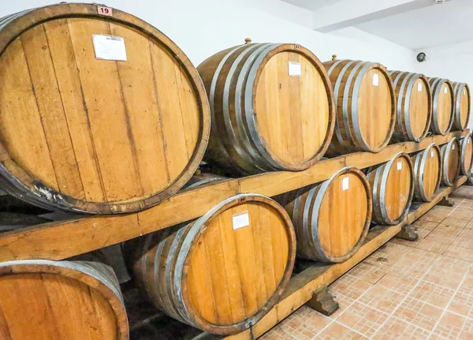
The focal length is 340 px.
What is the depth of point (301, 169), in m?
2.228
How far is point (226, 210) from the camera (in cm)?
188.9
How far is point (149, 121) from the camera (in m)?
1.536
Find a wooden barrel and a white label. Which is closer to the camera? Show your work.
Wooden barrel: at (219, 263), depth ≈ 189.5 cm
White label: at (109, 47), depth ≈ 139.5 cm
Depths: 139.5 < 189.5
Closer to the camera: white label
